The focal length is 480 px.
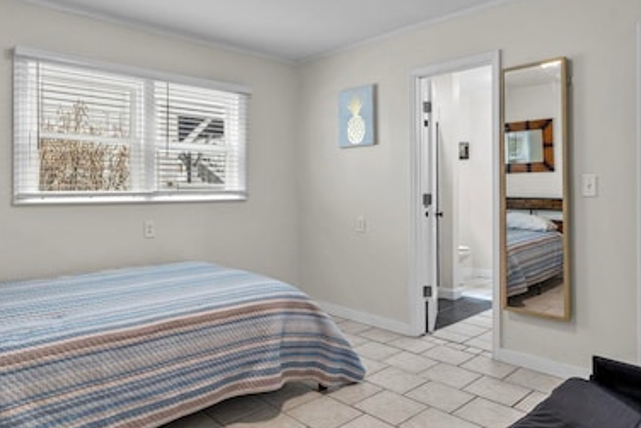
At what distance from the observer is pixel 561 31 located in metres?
3.02

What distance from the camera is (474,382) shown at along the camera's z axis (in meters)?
3.10

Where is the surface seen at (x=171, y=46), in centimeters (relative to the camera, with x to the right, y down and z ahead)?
(-124, -139, 391)

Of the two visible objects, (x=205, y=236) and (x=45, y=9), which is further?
(x=205, y=236)

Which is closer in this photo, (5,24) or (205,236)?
(5,24)

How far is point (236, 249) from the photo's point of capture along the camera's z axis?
443 cm

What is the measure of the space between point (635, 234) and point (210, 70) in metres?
3.40

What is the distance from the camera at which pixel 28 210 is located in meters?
3.24

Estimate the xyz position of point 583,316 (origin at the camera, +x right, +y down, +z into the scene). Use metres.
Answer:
(1.64, 0.63, 3.05)

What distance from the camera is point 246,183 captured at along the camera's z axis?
176 inches

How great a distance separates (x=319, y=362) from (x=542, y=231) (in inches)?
66.1

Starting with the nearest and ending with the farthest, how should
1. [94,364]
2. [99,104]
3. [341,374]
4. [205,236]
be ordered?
[94,364]
[341,374]
[99,104]
[205,236]

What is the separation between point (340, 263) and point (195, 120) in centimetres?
185

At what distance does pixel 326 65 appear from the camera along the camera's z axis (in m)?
4.55

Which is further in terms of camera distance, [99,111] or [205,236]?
[205,236]

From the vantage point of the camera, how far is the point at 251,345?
264cm

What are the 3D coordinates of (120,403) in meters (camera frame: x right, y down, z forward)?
(-0.88, 0.83, 2.19)

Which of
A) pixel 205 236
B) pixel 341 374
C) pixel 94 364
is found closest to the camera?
pixel 94 364

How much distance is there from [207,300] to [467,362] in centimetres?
191

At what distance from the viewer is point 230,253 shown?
4402 mm

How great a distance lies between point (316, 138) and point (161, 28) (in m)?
1.72

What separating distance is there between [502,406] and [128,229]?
9.28 ft

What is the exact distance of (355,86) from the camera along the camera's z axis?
4289 mm
